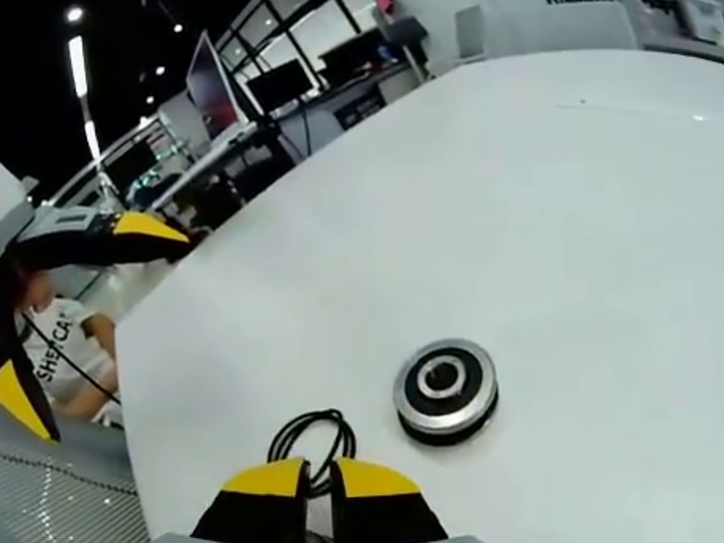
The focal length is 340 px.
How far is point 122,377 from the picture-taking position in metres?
0.28

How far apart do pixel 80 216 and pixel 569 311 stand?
0.924ft

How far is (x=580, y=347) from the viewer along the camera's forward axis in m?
0.12

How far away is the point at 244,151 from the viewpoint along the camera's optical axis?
65.4 cm

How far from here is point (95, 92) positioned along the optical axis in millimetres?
2535

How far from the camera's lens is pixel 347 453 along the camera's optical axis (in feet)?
0.43

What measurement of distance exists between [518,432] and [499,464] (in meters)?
0.01

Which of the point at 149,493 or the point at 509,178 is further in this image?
the point at 509,178

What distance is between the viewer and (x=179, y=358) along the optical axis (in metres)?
0.26

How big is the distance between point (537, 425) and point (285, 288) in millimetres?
211

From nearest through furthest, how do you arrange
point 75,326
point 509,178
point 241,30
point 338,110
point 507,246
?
point 507,246, point 509,178, point 75,326, point 338,110, point 241,30

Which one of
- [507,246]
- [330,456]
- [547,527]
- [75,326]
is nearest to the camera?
[547,527]

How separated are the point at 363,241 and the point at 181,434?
0.20 metres

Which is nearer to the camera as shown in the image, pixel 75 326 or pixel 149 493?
pixel 149 493

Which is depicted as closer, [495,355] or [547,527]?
[547,527]

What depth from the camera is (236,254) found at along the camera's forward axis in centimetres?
39.0

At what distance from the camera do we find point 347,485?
8.1 centimetres

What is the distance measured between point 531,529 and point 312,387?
131mm

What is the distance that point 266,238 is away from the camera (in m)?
0.38

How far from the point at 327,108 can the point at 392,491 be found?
6.621ft

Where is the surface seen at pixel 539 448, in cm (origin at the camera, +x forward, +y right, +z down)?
(10.0, 6.9, 6.4)

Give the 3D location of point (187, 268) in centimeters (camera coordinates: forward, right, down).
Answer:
(44.7, -25.6, -0.7)

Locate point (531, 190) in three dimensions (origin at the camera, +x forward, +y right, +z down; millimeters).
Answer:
(230, 131, -63)
